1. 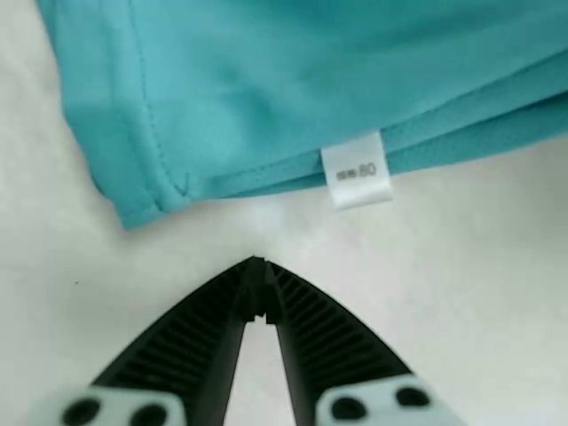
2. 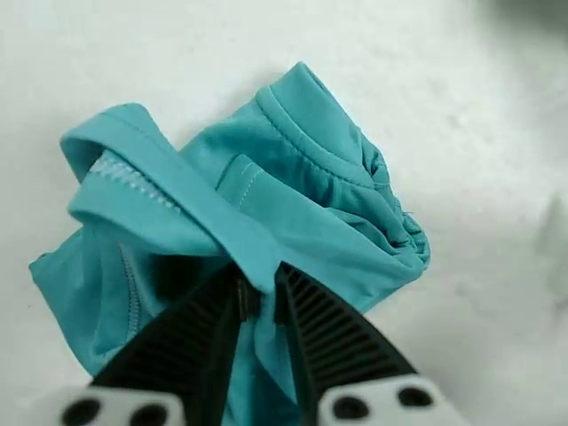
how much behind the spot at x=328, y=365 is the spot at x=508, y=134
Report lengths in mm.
Depth difference is 109 mm.
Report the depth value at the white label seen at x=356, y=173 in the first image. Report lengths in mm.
Its depth is about 106 mm.
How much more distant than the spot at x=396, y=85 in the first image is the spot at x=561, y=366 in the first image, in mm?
Roughly 23 mm farther from the camera.
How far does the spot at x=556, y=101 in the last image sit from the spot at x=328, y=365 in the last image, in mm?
About 182 mm apart.
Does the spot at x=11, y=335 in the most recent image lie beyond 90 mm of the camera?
yes
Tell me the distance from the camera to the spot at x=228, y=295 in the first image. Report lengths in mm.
110 mm.
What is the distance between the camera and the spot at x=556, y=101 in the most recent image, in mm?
About 192 mm from the camera.
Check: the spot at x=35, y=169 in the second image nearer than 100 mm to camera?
no
